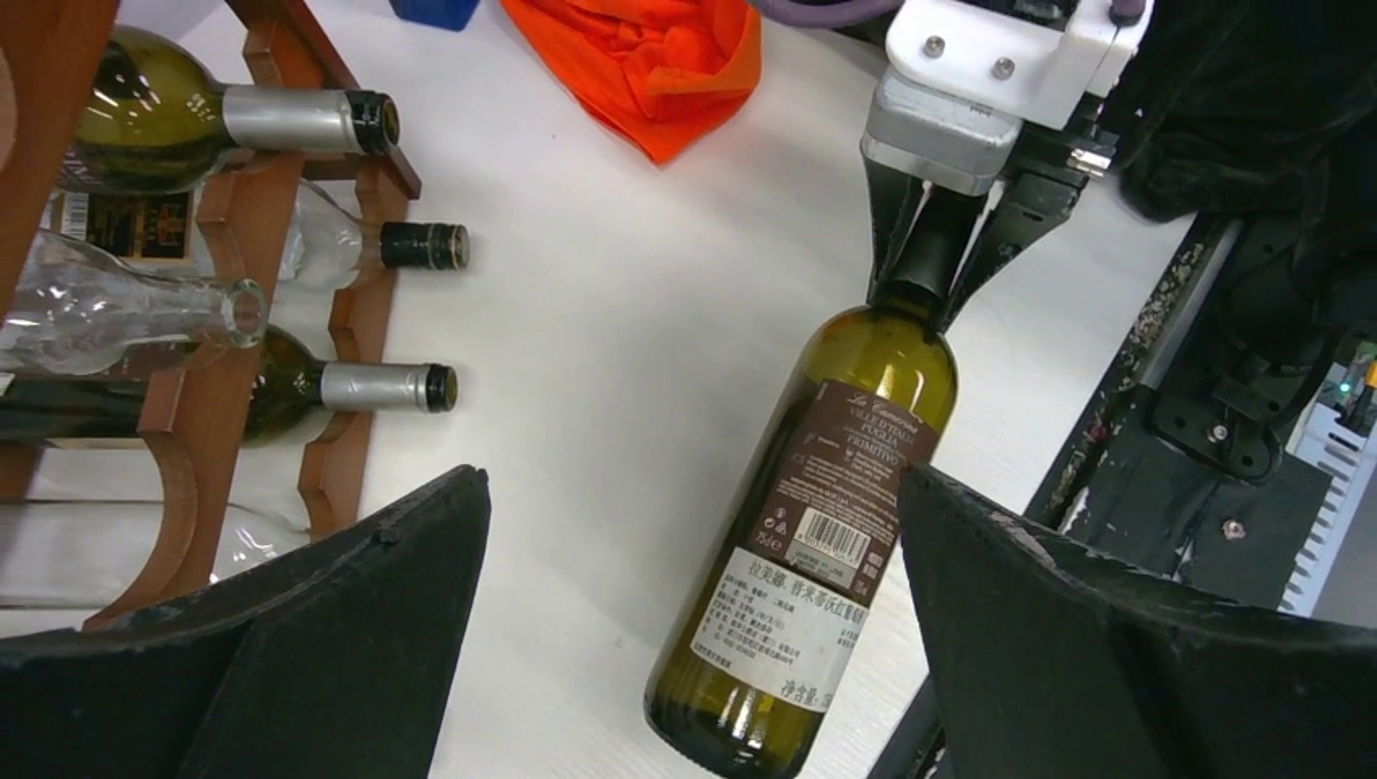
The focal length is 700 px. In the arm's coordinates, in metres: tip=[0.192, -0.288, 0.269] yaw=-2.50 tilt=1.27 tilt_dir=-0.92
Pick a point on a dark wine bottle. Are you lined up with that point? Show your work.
Dark wine bottle: at (59, 413)
Going straight down, the gripper lands at: (712, 574)
Error right in the image ≈ -0.325 m
Error up in the image ≈ 0.084 m
Image right, in the arm's axes = (cos(yaw), sin(yaw)) = (cos(-2.50), sin(-2.50)) = (-0.801, -0.598)
Image up, in the arm's axes = (-sin(yaw), cos(yaw)) = (0.598, -0.801)
Move = error right * image right + error up * image up = -0.325 * (-0.801, -0.598) + 0.084 * (0.598, -0.801) = (0.311, 0.127) m
Target = tip + move = (0.192, -0.288) + (0.311, 0.127) = (0.503, -0.161) m
Distance to move = sqrt(0.311^2 + 0.127^2) = 0.336 m
Lined up (within 0.02 m)? 0.336 >= 0.02, so no
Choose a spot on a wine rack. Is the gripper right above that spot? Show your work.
Wine rack: at (231, 211)
Going straight down, the gripper lands at: (712, 574)
Error right in the image ≈ -0.210 m
Error up in the image ≈ 0.153 m
Image right, in the arm's axes = (cos(yaw), sin(yaw)) = (cos(-2.50), sin(-2.50)) = (-0.801, -0.598)
Image up, in the arm's axes = (-sin(yaw), cos(yaw)) = (0.598, -0.801)
Move = error right * image right + error up * image up = -0.210 * (-0.801, -0.598) + 0.153 * (0.598, -0.801) = (0.260, 0.003) m
Target = tip + move = (0.192, -0.288) + (0.260, 0.003) = (0.452, -0.285) m
Distance to move = sqrt(0.260^2 + 0.003^2) = 0.260 m
Lined up (within 0.02 m)? 0.260 >= 0.02, so no
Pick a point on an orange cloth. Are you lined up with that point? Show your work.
Orange cloth: at (695, 36)
Going straight down, the gripper lands at: (712, 574)
Error right in the image ≈ -0.007 m
Error up in the image ≈ 0.366 m
Image right, in the arm's axes = (cos(yaw), sin(yaw)) = (cos(-2.50), sin(-2.50)) = (-0.801, -0.598)
Image up, in the arm's axes = (-sin(yaw), cos(yaw)) = (0.598, -0.801)
Move = error right * image right + error up * image up = -0.007 * (-0.801, -0.598) + 0.366 * (0.598, -0.801) = (0.224, -0.289) m
Target = tip + move = (0.192, -0.288) + (0.224, -0.289) = (0.416, -0.577) m
Distance to move = sqrt(0.224^2 + (-0.289)^2) = 0.366 m
Lined up (within 0.02 m)? 0.366 >= 0.02, so no
